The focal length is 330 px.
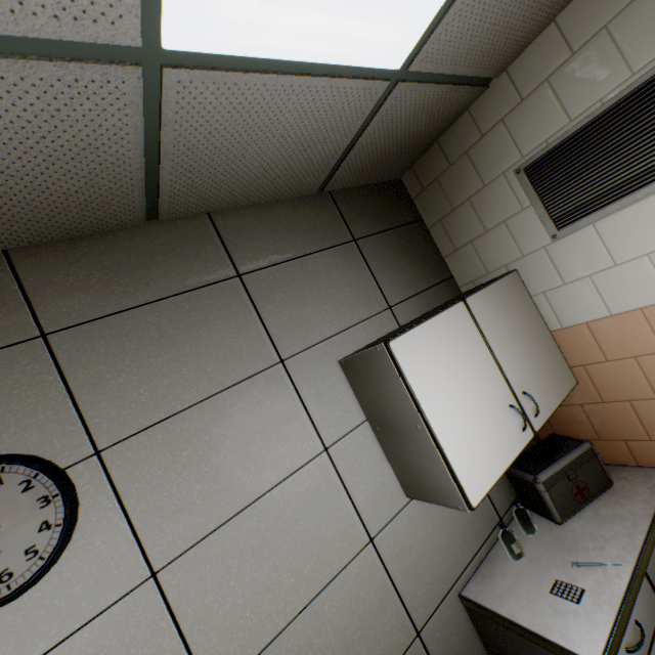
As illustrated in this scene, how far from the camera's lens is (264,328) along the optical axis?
5.42ft

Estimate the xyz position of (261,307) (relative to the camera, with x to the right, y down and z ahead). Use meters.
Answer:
(-0.34, -0.10, 1.68)

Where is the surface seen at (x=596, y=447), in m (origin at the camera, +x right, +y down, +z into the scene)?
(1.72, 0.77, 2.10)

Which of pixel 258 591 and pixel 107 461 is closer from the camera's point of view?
pixel 107 461

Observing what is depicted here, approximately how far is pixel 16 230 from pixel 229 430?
3.61 ft

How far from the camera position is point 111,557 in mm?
1151

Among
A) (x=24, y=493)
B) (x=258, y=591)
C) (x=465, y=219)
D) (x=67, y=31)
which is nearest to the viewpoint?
(x=67, y=31)

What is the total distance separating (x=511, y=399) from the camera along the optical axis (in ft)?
5.51

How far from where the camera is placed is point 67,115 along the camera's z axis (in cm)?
90

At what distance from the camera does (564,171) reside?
1.71 metres

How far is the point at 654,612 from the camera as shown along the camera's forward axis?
1469 millimetres

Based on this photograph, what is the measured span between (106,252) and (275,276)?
0.76 meters

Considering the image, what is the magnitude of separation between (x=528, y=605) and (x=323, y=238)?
2079 mm

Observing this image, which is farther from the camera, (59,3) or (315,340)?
(315,340)

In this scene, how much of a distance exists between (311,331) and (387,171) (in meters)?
1.30

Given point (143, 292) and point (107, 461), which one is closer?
point (107, 461)

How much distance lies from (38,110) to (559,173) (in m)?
2.18

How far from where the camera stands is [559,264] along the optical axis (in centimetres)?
189

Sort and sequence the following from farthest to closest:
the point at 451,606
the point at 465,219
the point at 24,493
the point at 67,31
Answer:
the point at 465,219 > the point at 451,606 > the point at 24,493 > the point at 67,31

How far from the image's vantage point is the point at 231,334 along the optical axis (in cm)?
157

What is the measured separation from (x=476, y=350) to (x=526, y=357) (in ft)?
1.33

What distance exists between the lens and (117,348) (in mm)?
1337

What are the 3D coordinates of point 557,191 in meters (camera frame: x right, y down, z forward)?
(1.24, -0.73, 1.77)
